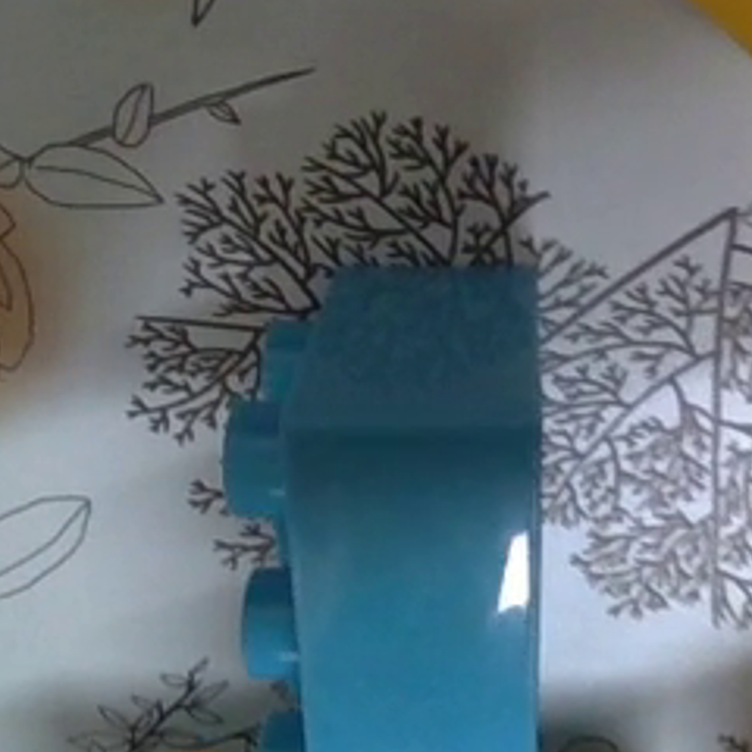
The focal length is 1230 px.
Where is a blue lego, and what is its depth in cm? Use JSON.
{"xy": [383, 449], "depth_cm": 8.7}
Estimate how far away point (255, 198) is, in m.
0.113
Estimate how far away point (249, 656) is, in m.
0.098
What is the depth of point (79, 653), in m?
0.133
